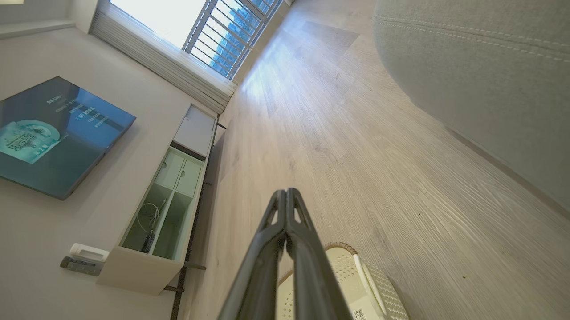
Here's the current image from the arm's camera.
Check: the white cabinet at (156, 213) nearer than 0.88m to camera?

no

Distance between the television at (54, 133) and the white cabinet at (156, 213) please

0.99m

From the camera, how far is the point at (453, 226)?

0.45m

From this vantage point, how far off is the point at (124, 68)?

3.02m

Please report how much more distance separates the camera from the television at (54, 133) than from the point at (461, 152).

1.08m

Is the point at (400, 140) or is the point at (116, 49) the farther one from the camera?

the point at (116, 49)

